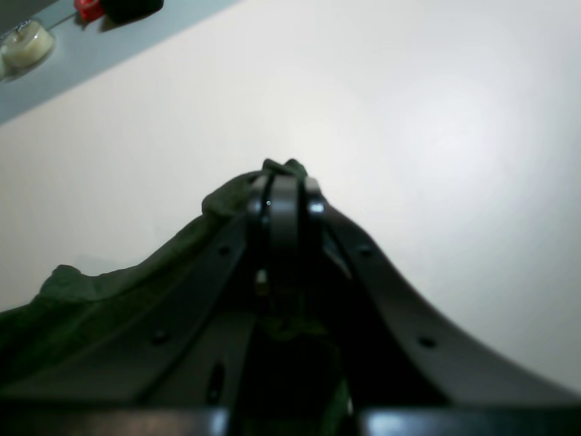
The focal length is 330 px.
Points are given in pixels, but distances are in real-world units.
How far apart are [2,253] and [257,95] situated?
0.856ft

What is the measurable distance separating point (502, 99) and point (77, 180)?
355mm

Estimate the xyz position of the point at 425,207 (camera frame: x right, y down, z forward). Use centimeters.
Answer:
(8.5, -0.7, 20.9)

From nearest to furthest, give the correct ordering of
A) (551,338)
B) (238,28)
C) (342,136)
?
1. (551,338)
2. (342,136)
3. (238,28)

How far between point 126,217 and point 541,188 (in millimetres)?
293

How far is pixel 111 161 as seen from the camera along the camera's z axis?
1.001 feet

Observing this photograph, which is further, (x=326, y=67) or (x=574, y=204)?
(x=326, y=67)

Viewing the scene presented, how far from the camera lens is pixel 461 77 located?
247mm

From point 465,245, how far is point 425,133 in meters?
0.087

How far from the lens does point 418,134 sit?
0.769ft

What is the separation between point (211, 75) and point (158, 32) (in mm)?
124

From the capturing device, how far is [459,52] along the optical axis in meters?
0.259

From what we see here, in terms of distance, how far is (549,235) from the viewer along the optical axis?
0.183 m

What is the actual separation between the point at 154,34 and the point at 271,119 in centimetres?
22.1

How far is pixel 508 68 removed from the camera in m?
0.241

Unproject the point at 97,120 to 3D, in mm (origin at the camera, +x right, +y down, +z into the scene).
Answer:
(-196, -98, 338)

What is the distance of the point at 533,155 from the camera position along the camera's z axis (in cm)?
20.6

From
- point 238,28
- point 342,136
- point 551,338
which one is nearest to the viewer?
point 551,338

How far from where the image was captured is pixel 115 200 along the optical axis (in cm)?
28.2

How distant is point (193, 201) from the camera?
260 millimetres

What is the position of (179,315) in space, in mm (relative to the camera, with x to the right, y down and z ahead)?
(-21, 19, 64)

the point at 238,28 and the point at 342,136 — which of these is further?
the point at 238,28

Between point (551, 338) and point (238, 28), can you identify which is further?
point (238, 28)
